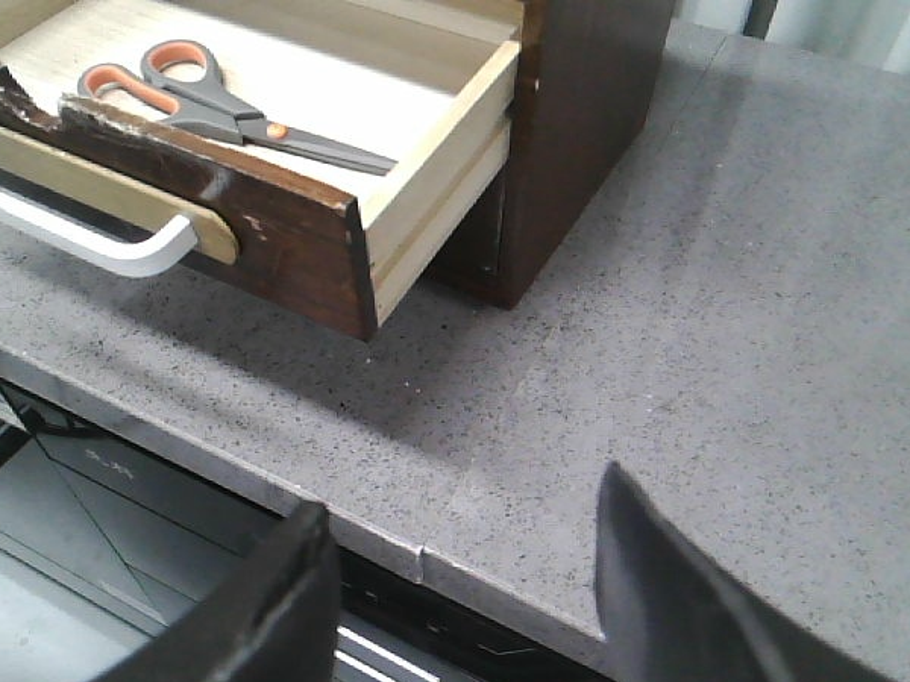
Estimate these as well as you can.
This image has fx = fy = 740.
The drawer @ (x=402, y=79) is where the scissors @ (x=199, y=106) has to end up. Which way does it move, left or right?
right
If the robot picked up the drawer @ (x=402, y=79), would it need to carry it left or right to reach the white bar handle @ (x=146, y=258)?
left
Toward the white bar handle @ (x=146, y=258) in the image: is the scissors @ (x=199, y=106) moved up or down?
down
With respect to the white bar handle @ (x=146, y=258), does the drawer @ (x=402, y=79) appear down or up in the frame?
up
